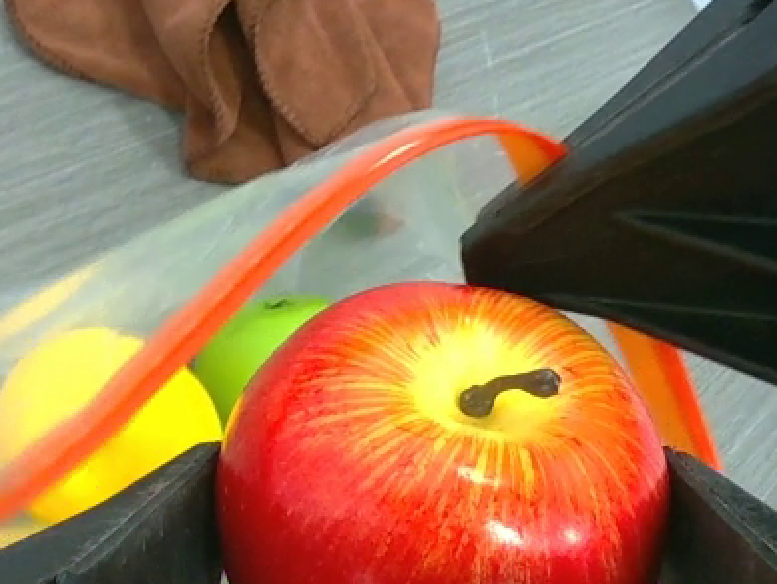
**Suppose the left side of the image were blacked out. Would the part of the brown cloth @ (210, 6) be hidden?**
yes

**Should a hand pushing the green fruit @ (228, 363) toward the gripper rest on its left side, camera's view?**
yes

